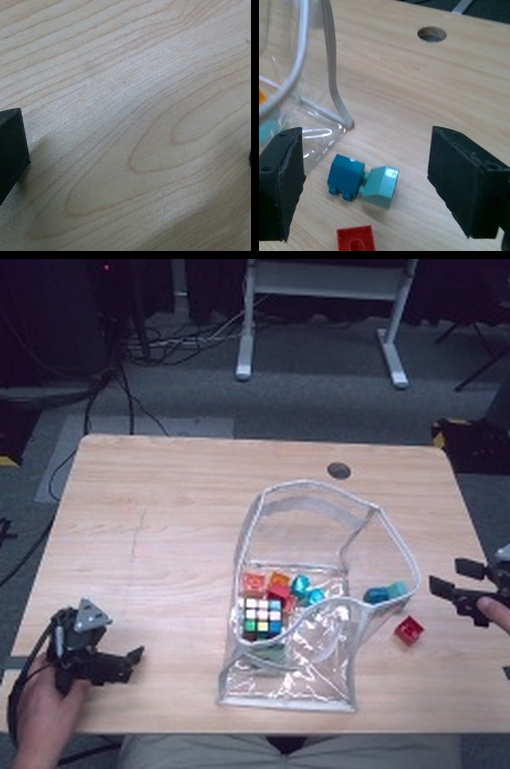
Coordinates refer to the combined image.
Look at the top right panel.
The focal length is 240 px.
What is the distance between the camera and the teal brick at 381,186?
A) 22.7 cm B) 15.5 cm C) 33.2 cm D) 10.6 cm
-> A
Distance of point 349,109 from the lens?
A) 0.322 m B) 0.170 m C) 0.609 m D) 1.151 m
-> A
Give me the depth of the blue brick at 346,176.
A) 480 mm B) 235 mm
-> B
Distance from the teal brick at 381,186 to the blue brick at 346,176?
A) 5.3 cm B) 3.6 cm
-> B
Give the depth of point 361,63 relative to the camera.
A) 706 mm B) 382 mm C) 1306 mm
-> B
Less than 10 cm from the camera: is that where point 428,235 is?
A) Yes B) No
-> B
